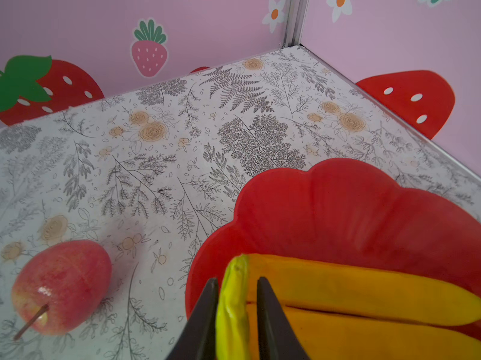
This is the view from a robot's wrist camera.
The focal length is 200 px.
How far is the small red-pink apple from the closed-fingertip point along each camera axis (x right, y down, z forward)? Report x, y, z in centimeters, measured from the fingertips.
(-12.2, 1.9, 5.0)
